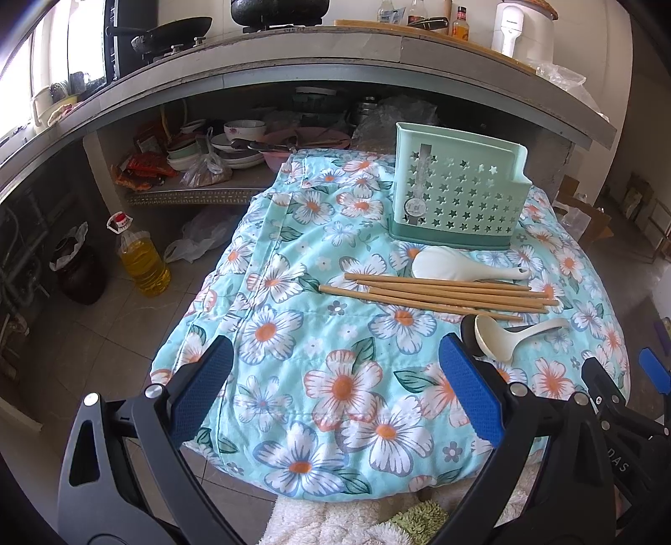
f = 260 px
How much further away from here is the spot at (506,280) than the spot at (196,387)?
Roughly 21 cm farther from the camera.
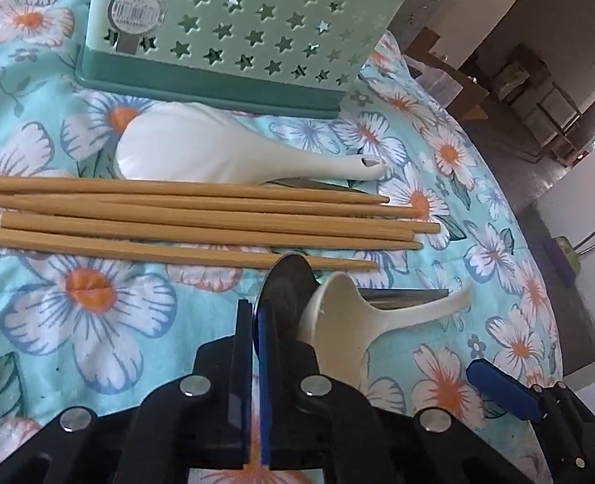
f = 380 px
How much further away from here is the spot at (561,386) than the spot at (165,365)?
Roughly 6 cm farther from the camera.
